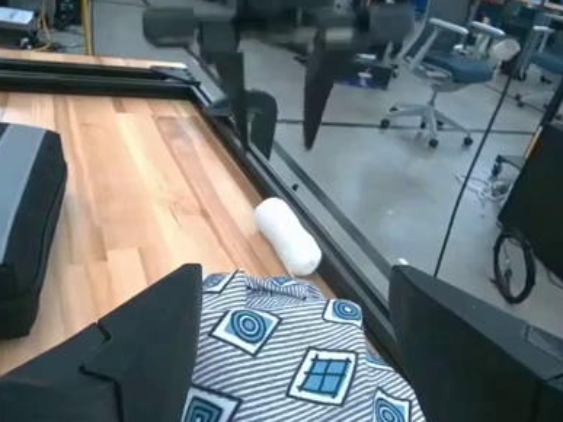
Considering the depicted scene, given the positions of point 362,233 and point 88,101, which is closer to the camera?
point 88,101

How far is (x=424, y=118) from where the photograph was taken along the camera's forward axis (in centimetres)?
354.3

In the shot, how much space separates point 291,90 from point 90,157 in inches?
127.59

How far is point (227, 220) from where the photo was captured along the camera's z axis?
414 mm

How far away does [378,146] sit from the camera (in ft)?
10.04

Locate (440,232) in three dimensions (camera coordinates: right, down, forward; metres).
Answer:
(0.738, 0.097, 2.257)

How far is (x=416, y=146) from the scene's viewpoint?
3218mm

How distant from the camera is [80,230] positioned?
1.169 feet

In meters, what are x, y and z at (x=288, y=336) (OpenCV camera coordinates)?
(0.002, 0.039, 0.147)

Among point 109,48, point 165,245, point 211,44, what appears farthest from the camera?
point 109,48

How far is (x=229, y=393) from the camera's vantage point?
126 millimetres

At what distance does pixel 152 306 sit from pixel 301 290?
0.384ft

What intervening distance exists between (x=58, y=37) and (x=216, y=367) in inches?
151.45

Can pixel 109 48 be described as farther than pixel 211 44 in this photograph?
Yes

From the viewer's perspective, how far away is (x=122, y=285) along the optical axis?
316mm

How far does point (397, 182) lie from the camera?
2.63 metres

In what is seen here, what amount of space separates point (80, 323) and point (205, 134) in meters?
0.33

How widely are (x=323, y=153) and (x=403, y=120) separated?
3.871ft

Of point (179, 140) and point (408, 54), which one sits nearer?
point (179, 140)

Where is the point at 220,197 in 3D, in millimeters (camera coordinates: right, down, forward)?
(-58, -13, 446)

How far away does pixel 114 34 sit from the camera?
3806 mm

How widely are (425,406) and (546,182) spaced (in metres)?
2.42

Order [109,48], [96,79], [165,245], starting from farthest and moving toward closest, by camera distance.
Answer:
[109,48] > [96,79] > [165,245]
